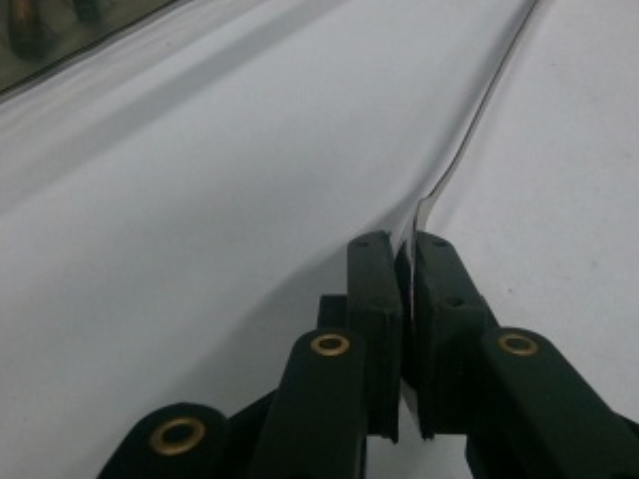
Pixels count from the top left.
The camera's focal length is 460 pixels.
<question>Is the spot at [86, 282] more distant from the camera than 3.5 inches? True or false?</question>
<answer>True</answer>
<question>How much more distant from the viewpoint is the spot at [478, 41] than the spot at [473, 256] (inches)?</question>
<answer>Approximately 1.2 inches</answer>
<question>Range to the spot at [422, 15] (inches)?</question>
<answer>Approximately 6.2 inches</answer>
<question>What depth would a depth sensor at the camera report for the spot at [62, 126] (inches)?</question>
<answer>Approximately 5.3 inches</answer>
